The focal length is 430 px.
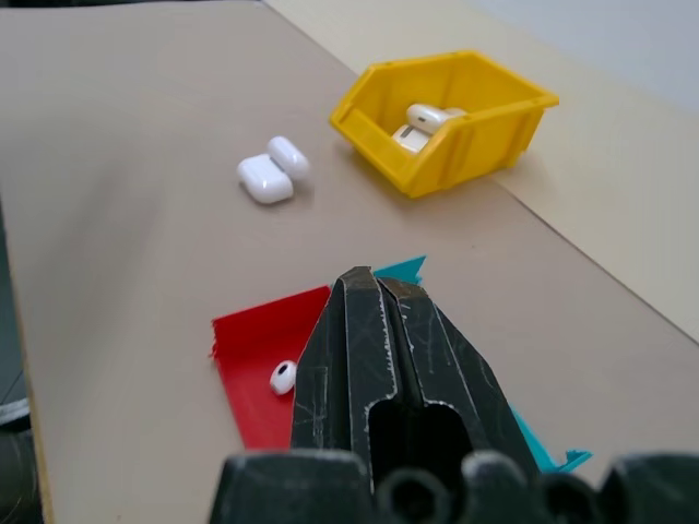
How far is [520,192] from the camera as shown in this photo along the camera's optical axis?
39.9 centimetres

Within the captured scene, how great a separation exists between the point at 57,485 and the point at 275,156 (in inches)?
10.23

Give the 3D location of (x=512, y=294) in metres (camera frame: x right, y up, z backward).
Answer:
(0.124, -0.024, -0.314)

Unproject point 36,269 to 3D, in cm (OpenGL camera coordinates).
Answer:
(-20.1, -0.5, -28.1)

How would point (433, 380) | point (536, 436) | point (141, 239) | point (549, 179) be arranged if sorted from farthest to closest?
point (549, 179) → point (141, 239) → point (536, 436) → point (433, 380)

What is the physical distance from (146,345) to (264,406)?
0.079 metres

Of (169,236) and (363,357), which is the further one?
(169,236)

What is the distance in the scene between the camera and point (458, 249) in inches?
13.32

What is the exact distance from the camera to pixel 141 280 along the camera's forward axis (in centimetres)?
28.3

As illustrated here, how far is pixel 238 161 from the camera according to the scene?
38.6 cm

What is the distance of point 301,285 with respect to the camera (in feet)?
0.967

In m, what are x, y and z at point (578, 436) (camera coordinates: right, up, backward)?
(0.132, -0.098, -0.239)

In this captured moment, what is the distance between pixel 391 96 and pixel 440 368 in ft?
1.317

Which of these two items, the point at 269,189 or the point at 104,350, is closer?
the point at 104,350

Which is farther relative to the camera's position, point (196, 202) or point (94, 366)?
point (196, 202)

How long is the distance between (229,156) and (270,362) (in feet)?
0.705

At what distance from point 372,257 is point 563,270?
0.153 metres

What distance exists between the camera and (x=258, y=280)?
29.4cm

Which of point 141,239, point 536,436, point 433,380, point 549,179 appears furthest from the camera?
point 549,179

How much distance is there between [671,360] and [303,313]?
0.806 ft

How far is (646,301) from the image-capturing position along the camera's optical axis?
1.046 ft

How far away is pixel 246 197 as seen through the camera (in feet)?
1.161

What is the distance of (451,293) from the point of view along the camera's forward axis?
308 millimetres
